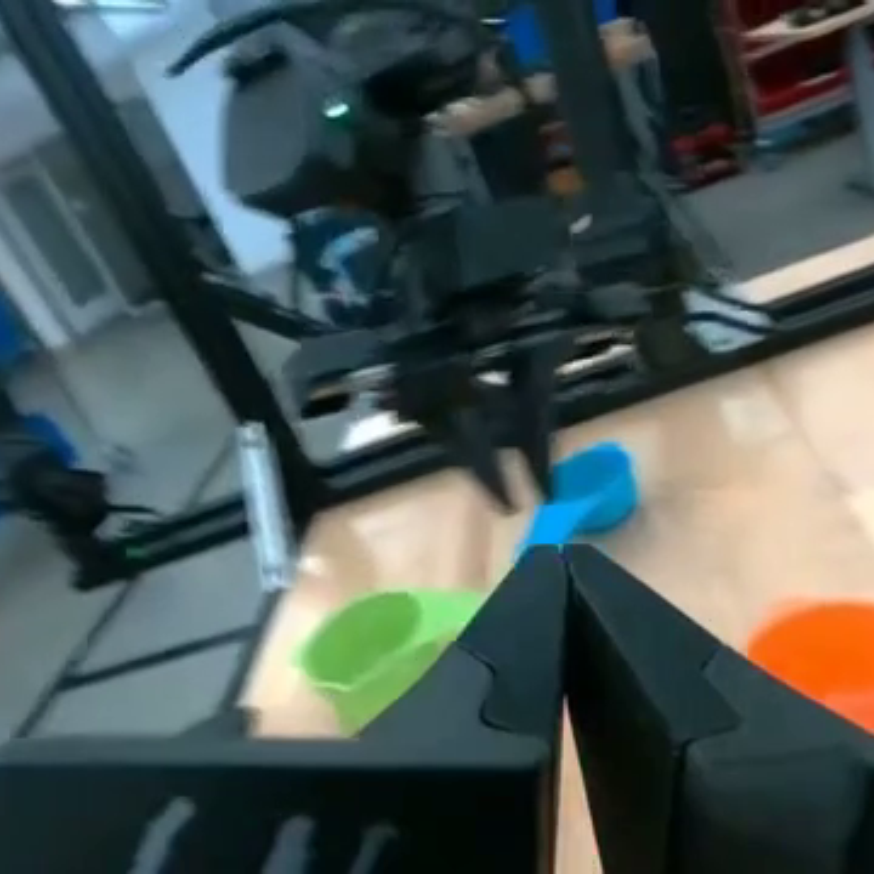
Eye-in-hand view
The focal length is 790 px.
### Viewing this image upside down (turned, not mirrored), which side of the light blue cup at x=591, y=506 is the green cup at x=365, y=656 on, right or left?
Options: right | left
right

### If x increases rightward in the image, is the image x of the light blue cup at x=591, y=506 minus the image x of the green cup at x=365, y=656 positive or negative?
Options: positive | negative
positive

